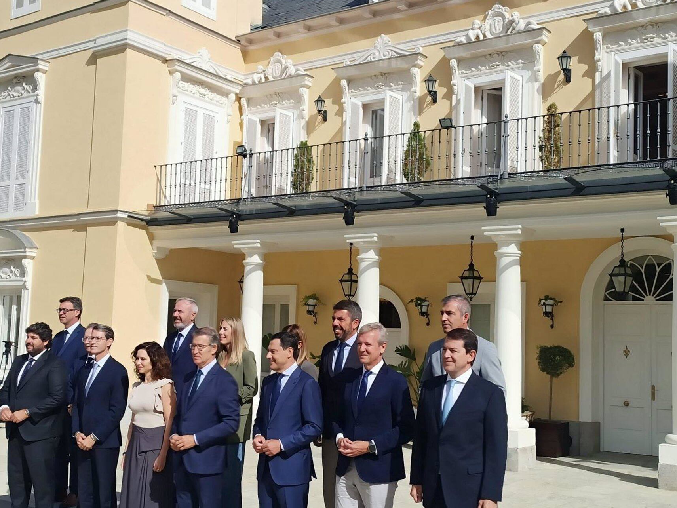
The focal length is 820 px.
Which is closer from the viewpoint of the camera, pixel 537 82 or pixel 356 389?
pixel 356 389

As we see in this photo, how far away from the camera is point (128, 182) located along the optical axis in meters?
15.3

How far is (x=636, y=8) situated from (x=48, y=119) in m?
11.1

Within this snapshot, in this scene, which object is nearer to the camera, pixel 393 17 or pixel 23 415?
pixel 23 415

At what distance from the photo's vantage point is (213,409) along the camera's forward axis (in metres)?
5.83

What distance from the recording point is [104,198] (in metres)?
15.3

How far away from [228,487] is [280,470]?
53.3 inches

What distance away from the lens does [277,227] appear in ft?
47.1

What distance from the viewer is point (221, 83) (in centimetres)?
1692

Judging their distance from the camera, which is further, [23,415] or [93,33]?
[93,33]

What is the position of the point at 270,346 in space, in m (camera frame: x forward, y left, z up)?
(5.68, 0.47, -0.64)

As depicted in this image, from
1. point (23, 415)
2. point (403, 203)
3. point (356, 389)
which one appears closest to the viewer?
point (356, 389)

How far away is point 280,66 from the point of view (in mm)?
16890

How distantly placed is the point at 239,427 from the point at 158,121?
34.0ft

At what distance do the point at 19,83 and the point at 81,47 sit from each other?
1.98 metres

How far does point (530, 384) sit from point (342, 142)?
5154 millimetres

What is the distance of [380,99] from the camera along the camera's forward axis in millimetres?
15441

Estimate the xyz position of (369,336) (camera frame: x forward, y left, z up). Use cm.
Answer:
(540, -20, -54)

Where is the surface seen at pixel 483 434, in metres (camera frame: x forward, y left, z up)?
(4.66, -0.83, -1.03)

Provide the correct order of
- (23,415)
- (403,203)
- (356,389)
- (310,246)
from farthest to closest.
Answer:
(310,246) > (403,203) > (23,415) > (356,389)

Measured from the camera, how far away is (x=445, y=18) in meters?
14.8

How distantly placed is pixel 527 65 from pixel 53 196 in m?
9.38

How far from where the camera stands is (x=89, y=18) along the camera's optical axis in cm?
1596
